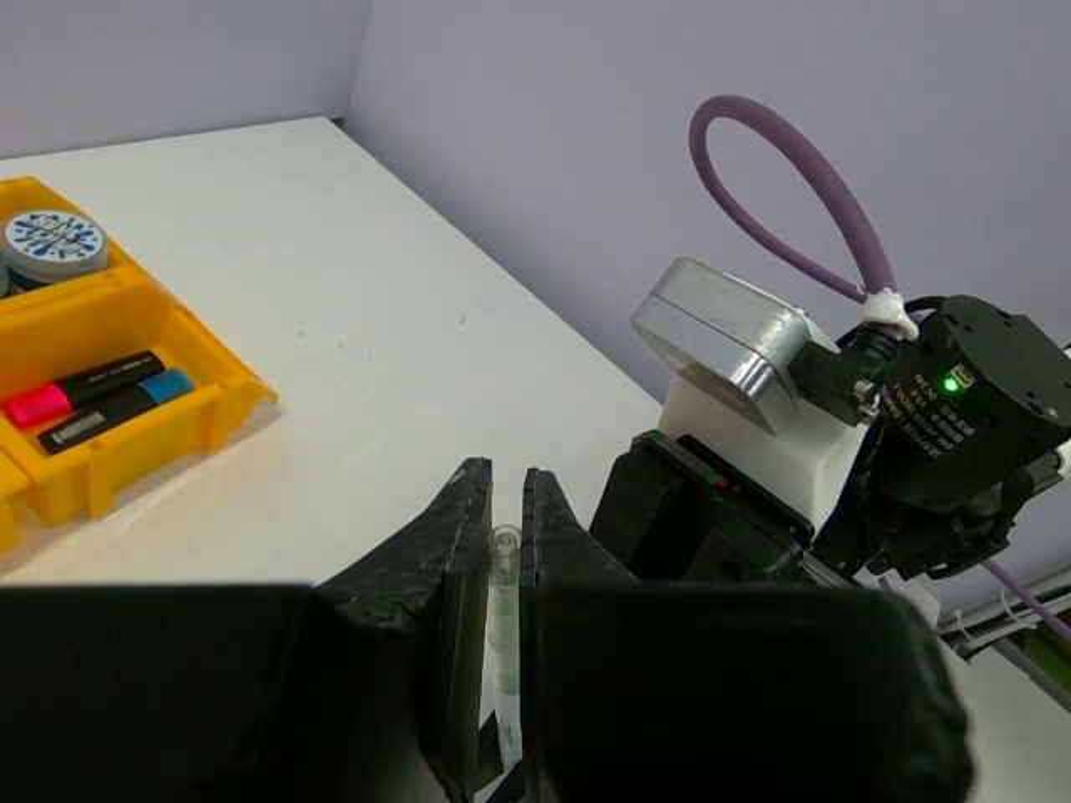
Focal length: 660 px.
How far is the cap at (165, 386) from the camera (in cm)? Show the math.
True span ≈ 2.9 cm
Edge pixels: (150, 393), (188, 377)
Span in pixels = sqrt((188 - 150)^2 + (393 - 377)^2) = 41 px
Distance = focal length * true span / span in pixels = 660 * 2.9 / 41 = 46.7 cm
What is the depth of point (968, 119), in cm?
54.3
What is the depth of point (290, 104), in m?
0.809
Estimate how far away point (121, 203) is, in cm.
61.7
